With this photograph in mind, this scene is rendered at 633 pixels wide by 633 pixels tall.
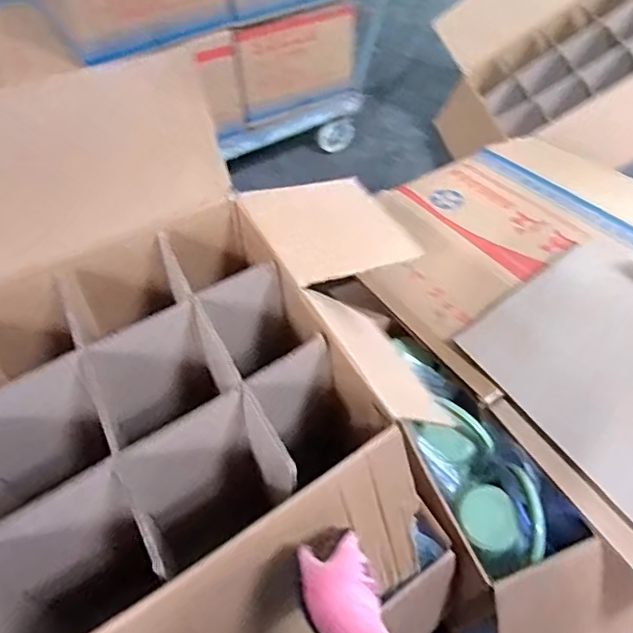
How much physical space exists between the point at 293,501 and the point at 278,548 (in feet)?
0.16

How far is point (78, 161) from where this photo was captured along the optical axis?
0.68 metres

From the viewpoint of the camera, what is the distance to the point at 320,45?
173.6cm

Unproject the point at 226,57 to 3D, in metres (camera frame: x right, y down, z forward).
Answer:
(-0.271, -0.777, 1.581)

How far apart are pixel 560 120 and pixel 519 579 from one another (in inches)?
50.77

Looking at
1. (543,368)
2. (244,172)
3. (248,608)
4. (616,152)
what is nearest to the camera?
(248,608)

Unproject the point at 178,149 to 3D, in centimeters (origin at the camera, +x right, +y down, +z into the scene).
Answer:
(-19.8, -24.1, 77.7)

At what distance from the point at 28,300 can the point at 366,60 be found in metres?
1.51

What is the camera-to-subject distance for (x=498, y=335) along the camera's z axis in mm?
1039

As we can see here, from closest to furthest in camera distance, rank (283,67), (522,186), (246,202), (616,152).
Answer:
1. (246,202)
2. (522,186)
3. (616,152)
4. (283,67)

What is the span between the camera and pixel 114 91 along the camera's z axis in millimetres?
671

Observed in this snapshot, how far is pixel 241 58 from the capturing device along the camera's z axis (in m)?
1.62

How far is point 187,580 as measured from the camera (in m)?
0.53

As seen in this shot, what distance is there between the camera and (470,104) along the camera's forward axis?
70.36 inches

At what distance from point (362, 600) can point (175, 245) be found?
0.56 meters

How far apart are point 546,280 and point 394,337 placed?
0.32 metres

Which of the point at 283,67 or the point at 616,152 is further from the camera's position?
the point at 283,67

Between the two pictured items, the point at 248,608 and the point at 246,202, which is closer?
the point at 248,608

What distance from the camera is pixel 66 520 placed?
61.0 cm

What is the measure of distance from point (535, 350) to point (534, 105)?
1.01m

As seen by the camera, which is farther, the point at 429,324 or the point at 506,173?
the point at 506,173

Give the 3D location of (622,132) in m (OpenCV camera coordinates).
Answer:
(0.906, -0.545, 1.539)

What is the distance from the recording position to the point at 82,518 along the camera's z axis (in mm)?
626
